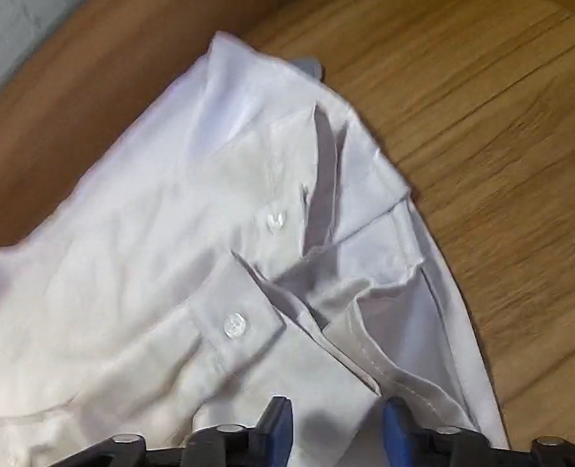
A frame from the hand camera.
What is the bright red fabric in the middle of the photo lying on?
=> The fabric is white, lying on a wooden surface.
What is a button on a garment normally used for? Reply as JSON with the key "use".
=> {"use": "fastening parts of the garment together"}
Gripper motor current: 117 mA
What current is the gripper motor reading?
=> 117 mA
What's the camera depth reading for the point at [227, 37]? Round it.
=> ~39 centimetres
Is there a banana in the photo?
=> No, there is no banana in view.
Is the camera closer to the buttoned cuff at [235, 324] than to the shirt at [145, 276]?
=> yep
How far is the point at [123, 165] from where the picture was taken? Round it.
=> ~39 centimetres
